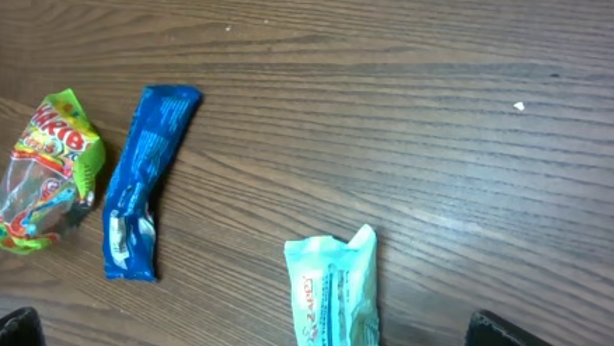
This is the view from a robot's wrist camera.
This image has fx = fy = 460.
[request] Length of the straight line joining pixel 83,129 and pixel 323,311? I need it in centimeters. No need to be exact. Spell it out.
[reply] twenty-eight centimetres
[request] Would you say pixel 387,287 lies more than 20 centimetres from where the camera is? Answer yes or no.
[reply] yes
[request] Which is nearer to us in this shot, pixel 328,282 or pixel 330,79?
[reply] pixel 328,282
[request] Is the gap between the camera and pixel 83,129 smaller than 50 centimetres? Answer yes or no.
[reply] yes
